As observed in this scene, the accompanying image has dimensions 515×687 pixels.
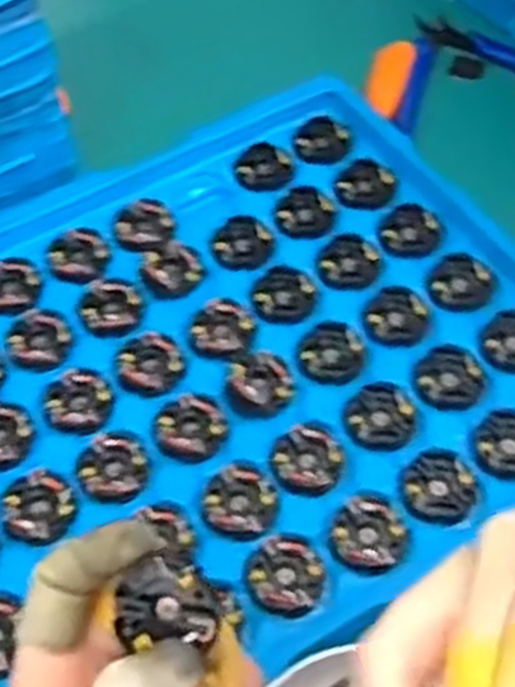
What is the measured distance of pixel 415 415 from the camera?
0.465 metres

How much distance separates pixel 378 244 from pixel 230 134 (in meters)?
0.114

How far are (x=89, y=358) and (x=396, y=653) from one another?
0.277m

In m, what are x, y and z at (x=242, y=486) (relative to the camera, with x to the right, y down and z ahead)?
(-0.007, 0.060, 0.444)

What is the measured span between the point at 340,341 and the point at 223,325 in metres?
0.056

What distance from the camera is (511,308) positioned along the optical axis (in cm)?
49.7

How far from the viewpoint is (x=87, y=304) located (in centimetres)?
49.8

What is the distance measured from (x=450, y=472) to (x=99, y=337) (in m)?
0.171

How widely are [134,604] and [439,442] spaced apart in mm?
197

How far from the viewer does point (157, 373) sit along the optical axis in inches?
18.73

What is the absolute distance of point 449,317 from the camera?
0.500m

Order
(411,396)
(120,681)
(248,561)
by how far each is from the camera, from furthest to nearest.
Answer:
(411,396) → (248,561) → (120,681)

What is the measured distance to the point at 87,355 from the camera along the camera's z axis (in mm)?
481

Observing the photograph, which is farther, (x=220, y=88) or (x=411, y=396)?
(x=220, y=88)

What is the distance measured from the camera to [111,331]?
490 millimetres

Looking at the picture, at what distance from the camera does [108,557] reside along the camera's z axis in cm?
30.0

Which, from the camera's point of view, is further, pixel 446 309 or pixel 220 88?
pixel 220 88

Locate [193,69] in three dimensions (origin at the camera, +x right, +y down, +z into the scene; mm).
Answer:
(-54, -232, 846)

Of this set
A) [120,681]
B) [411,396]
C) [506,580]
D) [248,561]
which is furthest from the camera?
[411,396]

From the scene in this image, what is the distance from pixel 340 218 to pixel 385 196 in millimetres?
28

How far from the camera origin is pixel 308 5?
0.828 m

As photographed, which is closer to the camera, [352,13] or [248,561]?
[248,561]

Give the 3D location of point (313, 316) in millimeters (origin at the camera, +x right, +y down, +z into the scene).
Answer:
(26, -14, 494)
